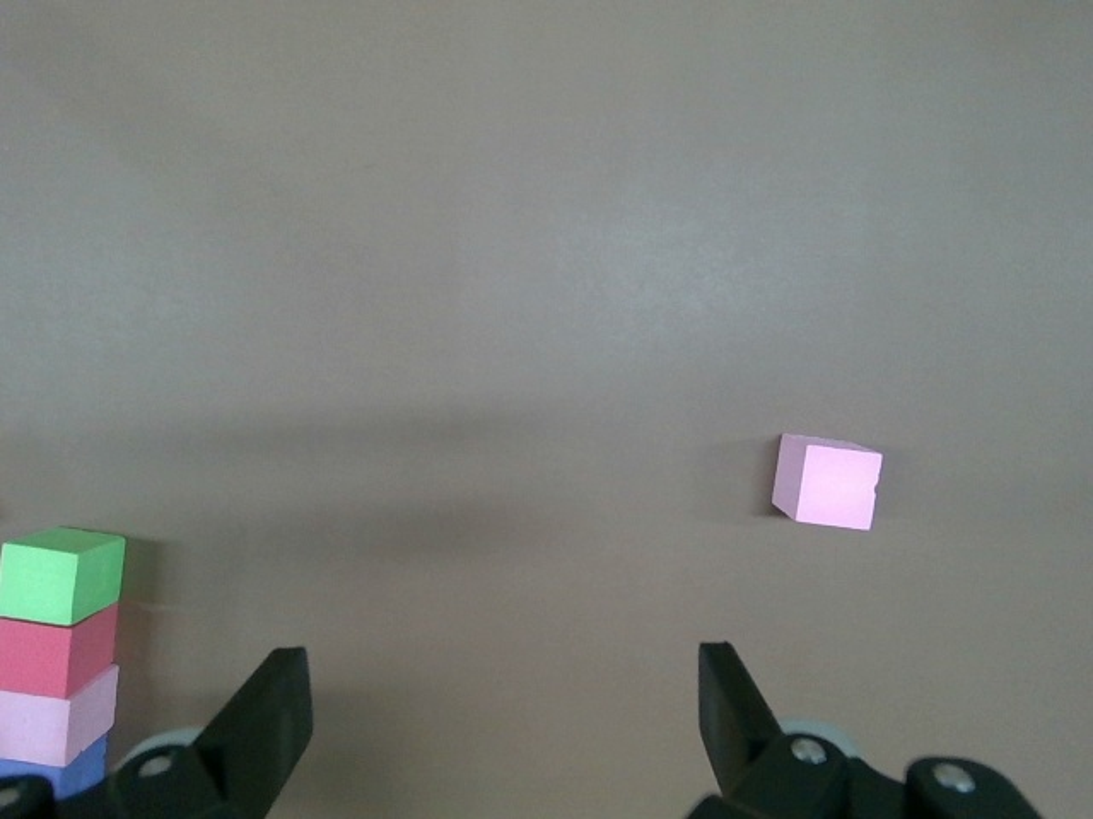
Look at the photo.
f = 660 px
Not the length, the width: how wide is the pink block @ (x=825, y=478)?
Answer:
Approx. 7.6 centimeters
